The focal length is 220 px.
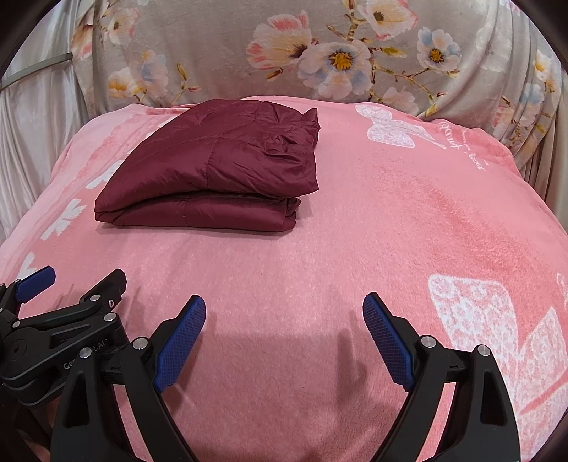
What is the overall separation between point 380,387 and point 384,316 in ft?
0.18

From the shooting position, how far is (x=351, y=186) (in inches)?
9.90

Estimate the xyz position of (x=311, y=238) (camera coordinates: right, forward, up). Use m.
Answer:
(0.022, 0.190, 0.000)

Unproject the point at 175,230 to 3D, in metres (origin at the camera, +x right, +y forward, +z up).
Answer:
(-0.109, 0.200, 0.008)

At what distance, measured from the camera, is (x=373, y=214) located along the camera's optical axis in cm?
21.2

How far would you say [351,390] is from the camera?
10.1cm

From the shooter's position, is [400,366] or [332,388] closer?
[400,366]

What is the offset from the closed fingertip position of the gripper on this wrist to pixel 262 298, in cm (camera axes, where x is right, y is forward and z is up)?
(-1.7, 1.9, -0.5)

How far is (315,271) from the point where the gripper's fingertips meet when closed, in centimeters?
4.3

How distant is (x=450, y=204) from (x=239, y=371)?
0.976 ft

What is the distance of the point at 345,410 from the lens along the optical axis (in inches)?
3.62

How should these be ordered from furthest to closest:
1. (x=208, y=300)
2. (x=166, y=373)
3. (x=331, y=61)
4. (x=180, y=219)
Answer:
(x=331, y=61) > (x=180, y=219) > (x=208, y=300) > (x=166, y=373)

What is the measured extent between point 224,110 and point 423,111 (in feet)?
2.00

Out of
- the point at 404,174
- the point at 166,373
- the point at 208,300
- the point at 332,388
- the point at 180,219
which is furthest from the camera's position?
the point at 404,174

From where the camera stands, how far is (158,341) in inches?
2.74

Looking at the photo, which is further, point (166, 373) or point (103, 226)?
point (103, 226)

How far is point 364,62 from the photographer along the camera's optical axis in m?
0.43

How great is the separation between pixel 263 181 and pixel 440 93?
0.69 meters

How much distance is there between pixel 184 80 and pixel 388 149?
61.6cm

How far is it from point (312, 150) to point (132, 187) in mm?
181

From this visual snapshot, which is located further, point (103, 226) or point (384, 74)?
point (384, 74)

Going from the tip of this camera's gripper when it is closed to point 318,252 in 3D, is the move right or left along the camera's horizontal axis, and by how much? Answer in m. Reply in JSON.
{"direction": "right", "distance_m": 0.026}

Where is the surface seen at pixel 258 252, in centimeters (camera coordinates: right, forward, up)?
(-2.2, 18.0, -1.1)

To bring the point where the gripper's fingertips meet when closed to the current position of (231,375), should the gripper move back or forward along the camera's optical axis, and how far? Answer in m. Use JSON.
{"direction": "back", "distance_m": 0.020}

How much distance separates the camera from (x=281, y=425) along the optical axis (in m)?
0.09

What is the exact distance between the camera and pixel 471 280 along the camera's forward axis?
14.3cm

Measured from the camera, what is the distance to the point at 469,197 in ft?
0.79
